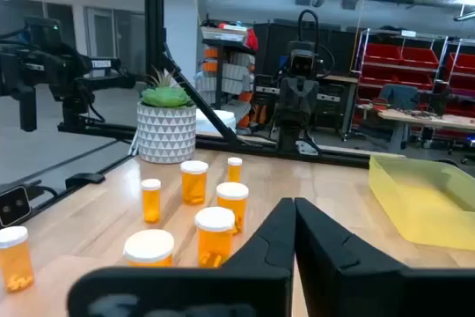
**Approach-axis distance from fingertips to the round white cap seen at (11, 236), please.**
12.9 centimetres

**how much do we translate the arm in the plane perpendicular to the gripper's axis to target the round white cap seen at (11, 236)**
left: 25.1 centimetres / down: 10.7 centimetres

